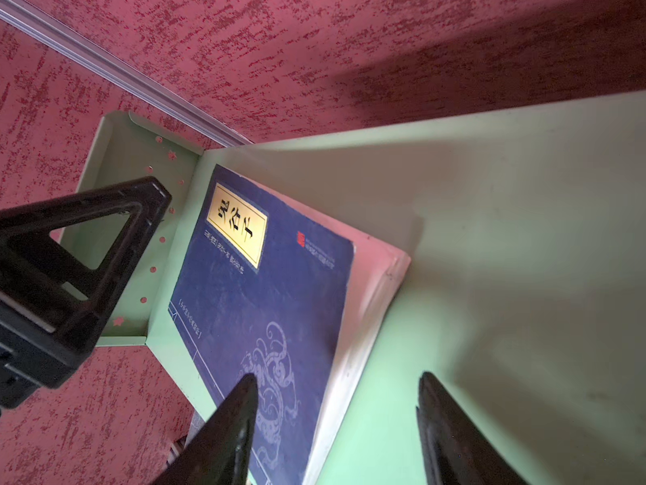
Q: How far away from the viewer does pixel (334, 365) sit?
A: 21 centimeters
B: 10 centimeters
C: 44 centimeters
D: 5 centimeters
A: B
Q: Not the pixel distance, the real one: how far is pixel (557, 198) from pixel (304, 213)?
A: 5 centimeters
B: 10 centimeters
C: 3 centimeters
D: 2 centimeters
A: B
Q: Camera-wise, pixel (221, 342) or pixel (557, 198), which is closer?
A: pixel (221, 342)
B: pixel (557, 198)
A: B
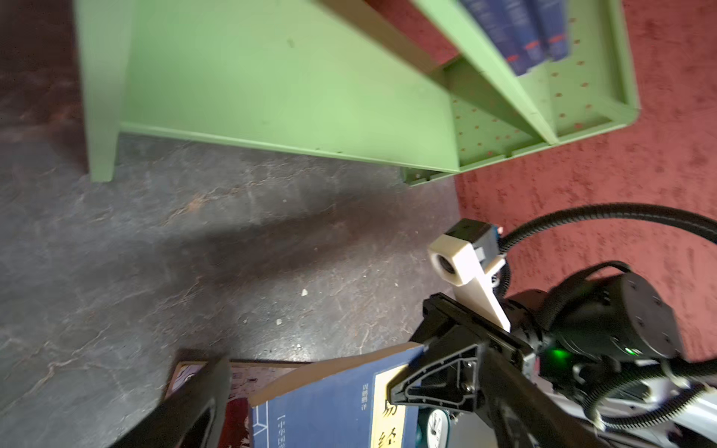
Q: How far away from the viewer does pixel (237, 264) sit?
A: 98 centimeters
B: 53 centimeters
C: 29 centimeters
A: C
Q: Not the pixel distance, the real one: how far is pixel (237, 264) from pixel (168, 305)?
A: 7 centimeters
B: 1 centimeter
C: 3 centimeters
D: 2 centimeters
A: A
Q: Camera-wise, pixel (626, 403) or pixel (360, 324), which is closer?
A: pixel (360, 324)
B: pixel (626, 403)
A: B
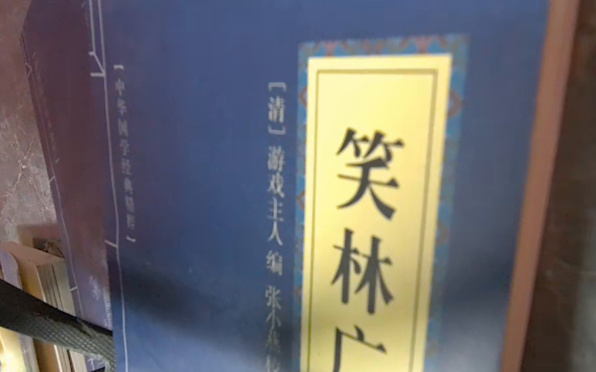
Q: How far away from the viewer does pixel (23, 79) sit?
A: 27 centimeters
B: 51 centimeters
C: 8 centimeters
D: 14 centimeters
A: A
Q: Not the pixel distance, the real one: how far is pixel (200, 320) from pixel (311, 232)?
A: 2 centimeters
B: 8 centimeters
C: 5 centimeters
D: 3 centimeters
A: C
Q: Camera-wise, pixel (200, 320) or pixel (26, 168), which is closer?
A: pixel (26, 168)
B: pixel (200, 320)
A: B
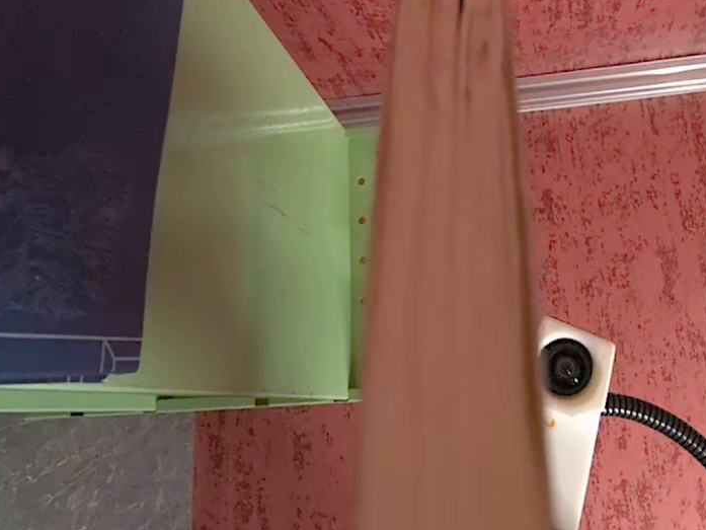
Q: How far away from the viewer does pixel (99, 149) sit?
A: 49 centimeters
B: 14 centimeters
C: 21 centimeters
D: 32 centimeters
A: C
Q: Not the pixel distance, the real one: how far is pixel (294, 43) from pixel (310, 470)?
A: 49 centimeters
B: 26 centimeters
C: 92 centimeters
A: A
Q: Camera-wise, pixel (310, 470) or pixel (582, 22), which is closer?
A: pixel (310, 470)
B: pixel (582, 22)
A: B
